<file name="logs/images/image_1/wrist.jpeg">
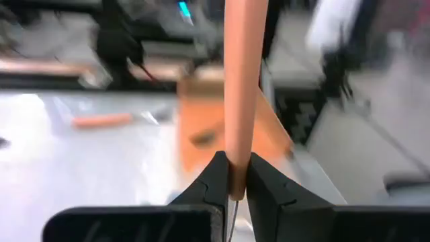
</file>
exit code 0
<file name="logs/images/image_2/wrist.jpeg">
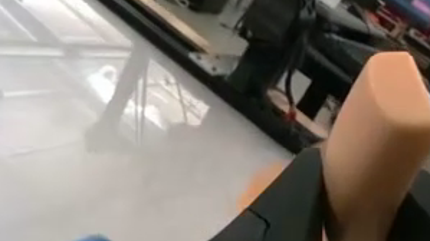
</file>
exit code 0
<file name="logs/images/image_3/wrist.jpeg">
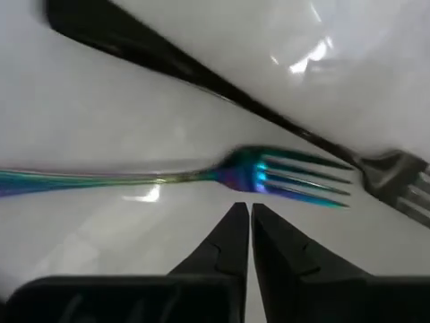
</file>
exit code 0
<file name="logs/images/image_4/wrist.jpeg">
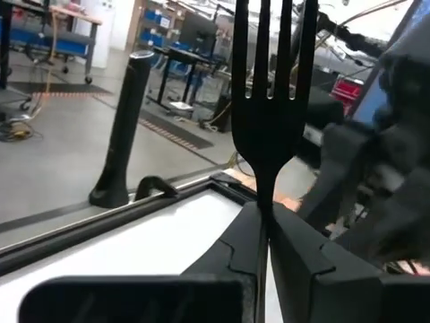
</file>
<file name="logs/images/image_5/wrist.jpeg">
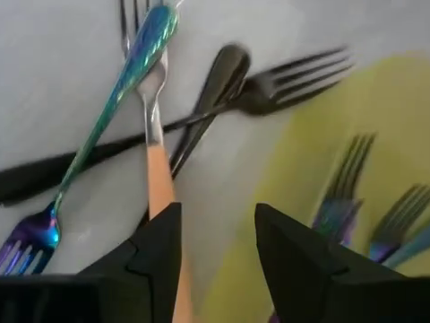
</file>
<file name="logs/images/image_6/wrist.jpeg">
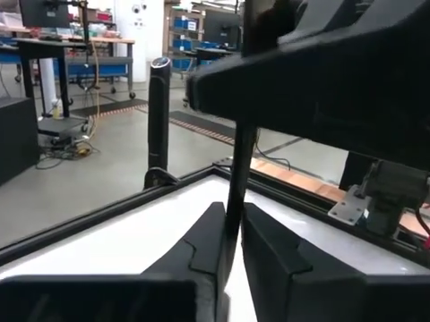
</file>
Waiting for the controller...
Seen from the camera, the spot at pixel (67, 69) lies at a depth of 323.6 centimetres.
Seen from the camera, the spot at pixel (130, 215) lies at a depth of 52.0 centimetres.
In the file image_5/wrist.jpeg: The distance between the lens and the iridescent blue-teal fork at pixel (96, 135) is 15.3 centimetres.
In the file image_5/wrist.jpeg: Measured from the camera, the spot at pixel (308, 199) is 19.2 centimetres away.
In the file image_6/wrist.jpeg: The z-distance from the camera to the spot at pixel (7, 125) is 212.2 centimetres.
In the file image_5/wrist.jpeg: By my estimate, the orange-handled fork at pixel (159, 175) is 15.9 centimetres from the camera.
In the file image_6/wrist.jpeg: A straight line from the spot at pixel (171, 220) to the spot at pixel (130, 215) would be 7.6 centimetres long.
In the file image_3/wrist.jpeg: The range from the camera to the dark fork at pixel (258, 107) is 11.5 centimetres.
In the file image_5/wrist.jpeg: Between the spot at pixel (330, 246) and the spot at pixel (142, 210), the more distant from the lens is the spot at pixel (142, 210).
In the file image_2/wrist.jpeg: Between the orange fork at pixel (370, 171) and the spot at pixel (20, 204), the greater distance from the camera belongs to the spot at pixel (20, 204).
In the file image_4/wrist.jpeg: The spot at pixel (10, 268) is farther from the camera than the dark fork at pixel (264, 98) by 23.5 centimetres.
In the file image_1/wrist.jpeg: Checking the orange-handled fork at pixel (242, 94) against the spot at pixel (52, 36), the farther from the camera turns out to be the spot at pixel (52, 36).
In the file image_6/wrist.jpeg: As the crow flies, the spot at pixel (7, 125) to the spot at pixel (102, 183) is 81.1 centimetres.
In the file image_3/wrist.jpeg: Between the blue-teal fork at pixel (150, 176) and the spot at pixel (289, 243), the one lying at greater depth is the blue-teal fork at pixel (150, 176).
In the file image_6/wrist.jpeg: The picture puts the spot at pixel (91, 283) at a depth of 3.4 centimetres.
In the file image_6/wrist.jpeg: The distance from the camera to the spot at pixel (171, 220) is 51.8 centimetres.
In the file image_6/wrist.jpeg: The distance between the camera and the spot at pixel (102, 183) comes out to 231.3 centimetres.
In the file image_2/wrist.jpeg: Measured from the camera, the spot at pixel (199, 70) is 64.4 centimetres away.
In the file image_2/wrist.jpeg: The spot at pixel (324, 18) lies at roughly 94.7 centimetres from the camera.
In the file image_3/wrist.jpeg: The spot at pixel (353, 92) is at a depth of 11.2 centimetres.
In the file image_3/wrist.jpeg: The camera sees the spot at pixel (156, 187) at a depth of 13.3 centimetres.
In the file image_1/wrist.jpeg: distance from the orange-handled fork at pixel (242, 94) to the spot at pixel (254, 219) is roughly 5.1 centimetres
